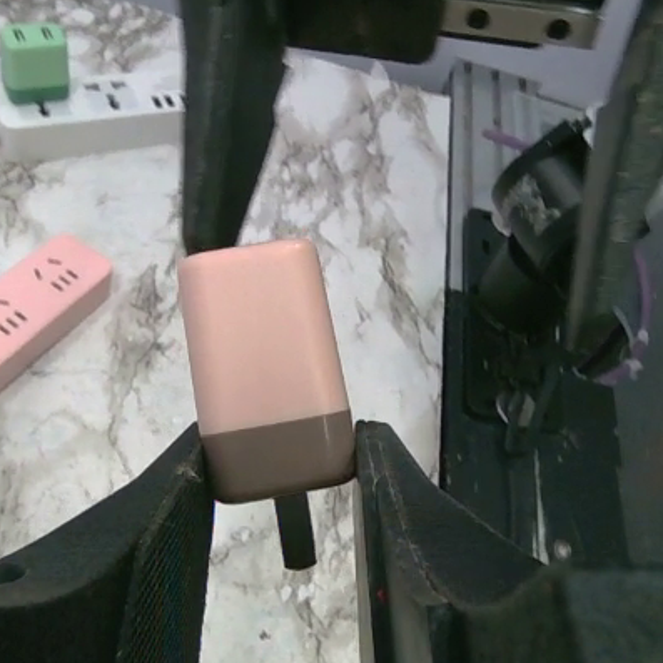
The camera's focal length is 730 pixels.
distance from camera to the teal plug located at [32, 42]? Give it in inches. about 18.5 in
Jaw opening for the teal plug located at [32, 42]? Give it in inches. about 1.6 in
